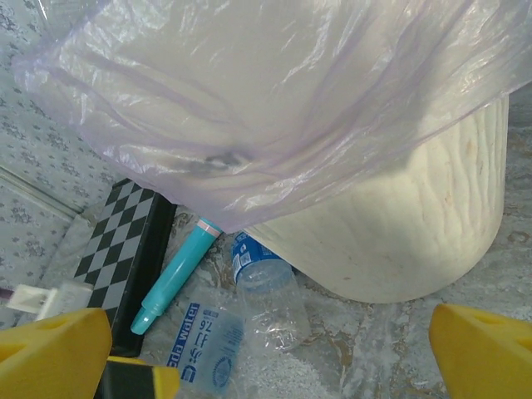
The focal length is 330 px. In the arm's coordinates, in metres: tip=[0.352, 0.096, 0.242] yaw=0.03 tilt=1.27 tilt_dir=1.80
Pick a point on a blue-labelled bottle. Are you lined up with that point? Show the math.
Blue-labelled bottle: at (278, 326)
Going straight down, the gripper lands: below the picture
Gap right in the picture ≈ -0.111 m
Gap up in the picture ≈ 0.092 m
Picture right, in the arm's axes = (cos(yaw), sin(yaw)) = (cos(0.03), sin(0.03)) = (1.000, 0.030)
Picture up, in the arm's axes = (-sin(yaw), cos(yaw)) = (-0.030, 1.000)
Move = gap right × picture right + gap up × picture up = -0.111 × (1.000, 0.030) + 0.092 × (-0.030, 1.000) = (-0.114, 0.089) m
New position = tip + move = (0.352, 0.096) + (-0.114, 0.089) = (0.238, 0.185) m
Length of the move = √((-0.114)² + 0.089²) = 0.145 m
Lined up (within 0.02 m)? 0.145 ≥ 0.02, so no
